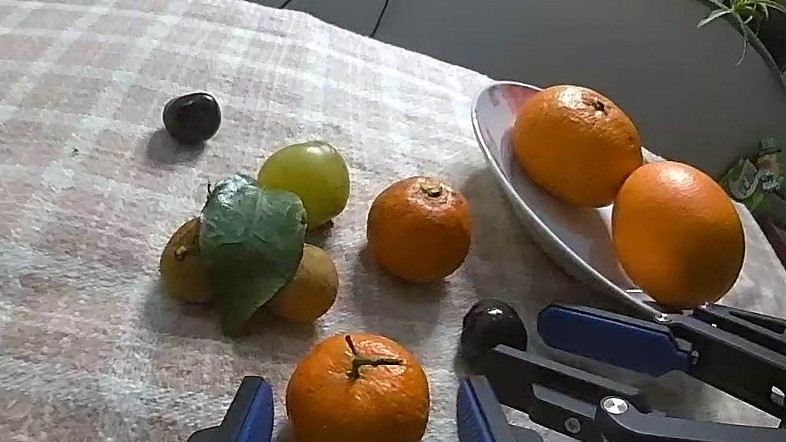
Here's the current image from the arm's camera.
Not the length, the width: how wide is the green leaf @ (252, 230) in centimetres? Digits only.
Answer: 3
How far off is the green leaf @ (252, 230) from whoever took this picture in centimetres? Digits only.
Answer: 14
